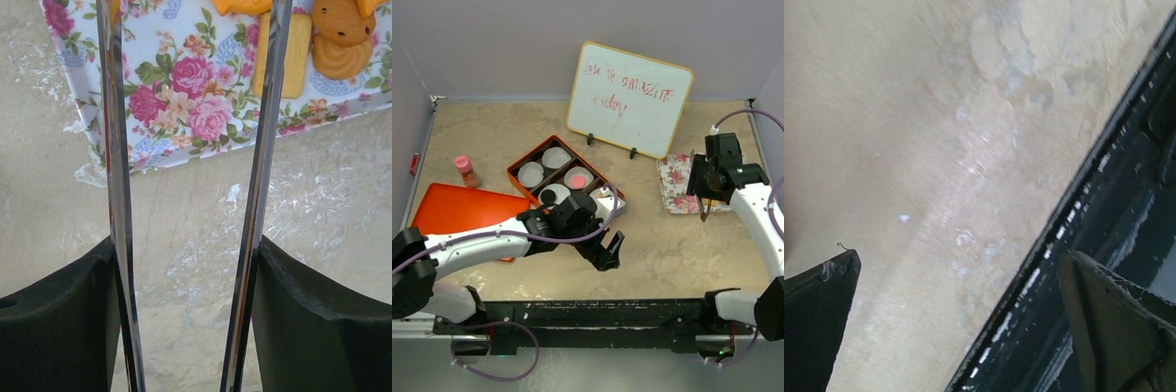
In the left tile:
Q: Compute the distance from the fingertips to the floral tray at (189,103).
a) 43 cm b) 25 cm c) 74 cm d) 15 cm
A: d
